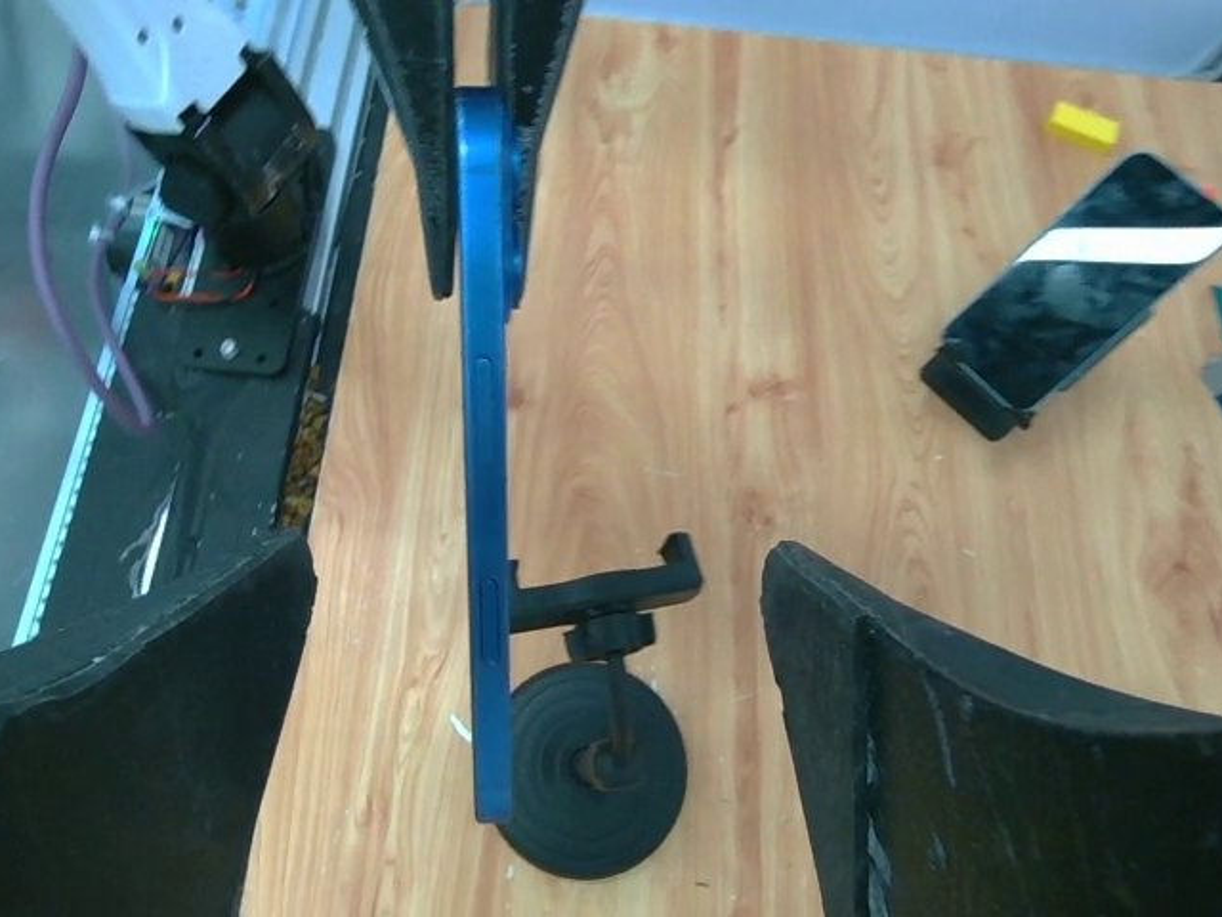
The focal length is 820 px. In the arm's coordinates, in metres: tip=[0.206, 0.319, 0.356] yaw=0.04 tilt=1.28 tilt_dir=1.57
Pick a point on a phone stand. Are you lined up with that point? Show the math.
Phone stand: pixel (611, 807)
Where the gripper would land, going straight down: (494, 718)
Gap right in the picture ≈ 0.063 m
Gap up in the picture ≈ -0.047 m
Picture right, in the arm's axes = (cos(yaw), sin(yaw)) = (cos(0.04), sin(0.04)) = (0.999, 0.040)
Picture up, in the arm's axes = (-sin(yaw), cos(yaw)) = (-0.040, 0.999)
Move = gap right * picture right + gap up * picture up = 0.063 * (0.999, 0.040) + (-0.047) * (-0.040, 0.999) = (0.065, -0.044) m
Target = tip + move = (0.206, 0.319) + (0.065, -0.044) = (0.271, 0.275) m
Distance to move = sqrt(0.065^2 + (-0.044)^2) = 0.078 m
Lined up (within 0.02 m)? 0.078 >= 0.02, so no
